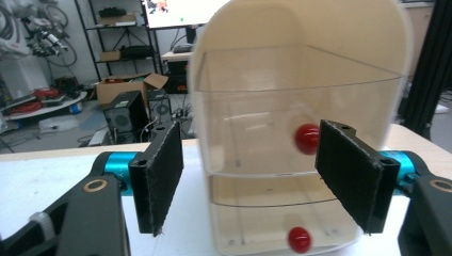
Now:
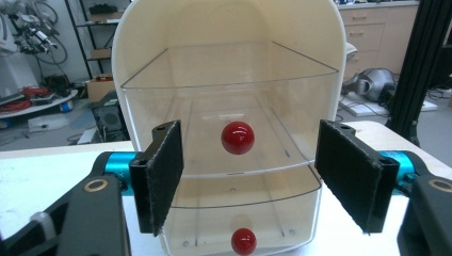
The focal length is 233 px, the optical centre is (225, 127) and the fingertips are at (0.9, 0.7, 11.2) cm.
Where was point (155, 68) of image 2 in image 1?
[204, 71]
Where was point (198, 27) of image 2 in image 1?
[236, 31]
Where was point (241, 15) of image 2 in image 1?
[277, 20]
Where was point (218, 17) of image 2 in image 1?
[255, 22]
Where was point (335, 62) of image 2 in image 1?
[396, 66]
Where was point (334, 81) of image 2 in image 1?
[394, 87]
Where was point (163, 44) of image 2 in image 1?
[203, 47]
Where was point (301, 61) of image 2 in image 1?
[348, 66]
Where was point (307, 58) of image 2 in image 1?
[358, 62]
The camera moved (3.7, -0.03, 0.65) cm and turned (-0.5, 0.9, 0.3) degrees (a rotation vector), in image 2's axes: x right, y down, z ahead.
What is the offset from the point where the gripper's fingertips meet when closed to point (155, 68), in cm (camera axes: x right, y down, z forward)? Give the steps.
In image 1: (204, 71)
Lens distortion: small
With the camera's turn undone = (204, 71) rotated by (0.5, -0.9, -0.3) degrees = (200, 69)
Shift in x = 200 − 155 = 45 px
Pixels from centre = 200 − 225 = -25 px
Depth = (focal length × move right − pixels from centre × move ahead) / shift = (233 × 3.7 − (-25) × 0.65) / 45 = (862.1 − (-16.25)) / 45 = 878.35 / 45 = 19.5 cm
Right of the camera = (x − centre x) × depth / focal length = (155 − 225) × 19.5 / 233 = -5.9 cm
Down from the camera = (y − centre y) × depth / focal length = (68 − 127) × 19.5 / 233 = -4.9 cm
Offset = (right, down, depth) − fingertips = (-5.9, -4.9, 19.5) − (0.9, 0.7, 11.2) = (-6.8, -5.6, 8.3) cm
Would closing now pinch that exact spot? no
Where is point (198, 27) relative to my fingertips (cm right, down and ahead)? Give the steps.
In image 1: (236, 31)
Lens distortion: small
With the camera's turn undone = (236, 31) rotated by (0.5, -0.9, -0.3) degrees = (232, 29)
Shift in x = 232 − 198 = 34 px
Pixels from centre = 232 − 225 = 7 px
Depth = (focal length × move right − pixels from centre × move ahead) / shift = (233 × 3.7 − 7 × 0.65) / 34 = (862.1 − 4.55) / 34 = 857.55 / 34 = 25.2 cm
Right of the camera ≈ -2.9 cm
Down from the camera ≈ -11.0 cm
Offset = (right, down, depth) − fingertips = (-2.9, -11.0, 25.2) − (0.9, 0.7, 11.2) = (-3.8, -11.7, 14.0) cm
Would closing now pinch that exact spot? no
